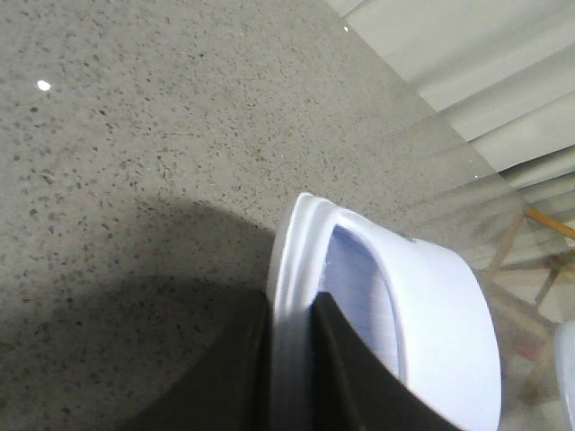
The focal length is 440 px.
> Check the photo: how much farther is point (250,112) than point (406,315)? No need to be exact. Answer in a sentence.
The front-to-back separation from point (406,315) back to point (250,112) is 0.15 metres.
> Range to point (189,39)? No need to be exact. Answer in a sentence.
The estimated depth of point (189,39) from the camera is 0.26 metres.
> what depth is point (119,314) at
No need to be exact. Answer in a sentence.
The z-distance from the camera to point (119,314) is 0.17 metres.
